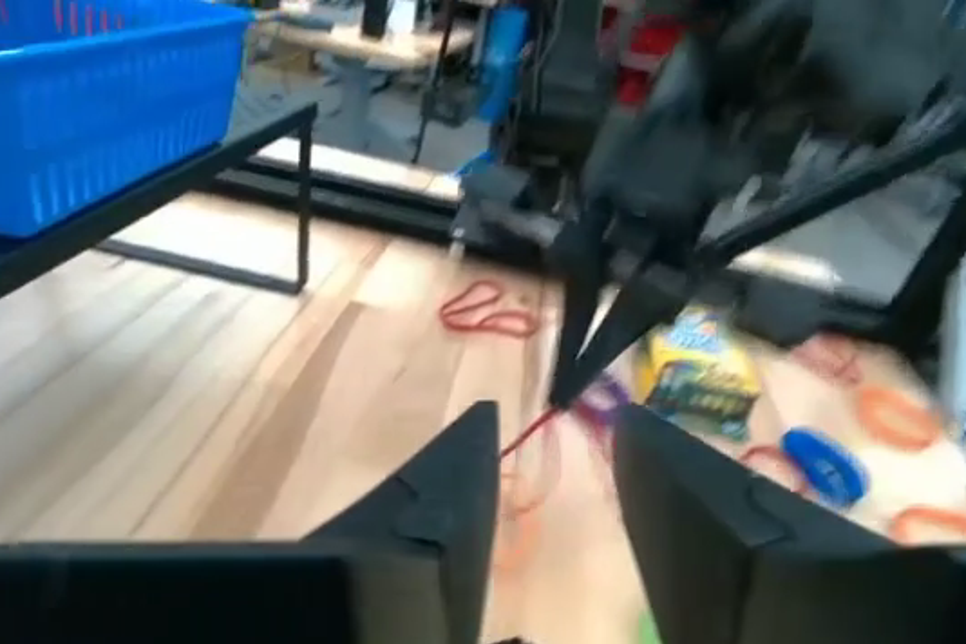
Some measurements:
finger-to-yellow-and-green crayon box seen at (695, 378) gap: 0.309 m.
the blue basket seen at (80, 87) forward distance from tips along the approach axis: 0.093 m.
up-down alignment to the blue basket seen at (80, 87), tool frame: Up: 0.065 m.
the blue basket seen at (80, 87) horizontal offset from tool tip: Left: 0.140 m.
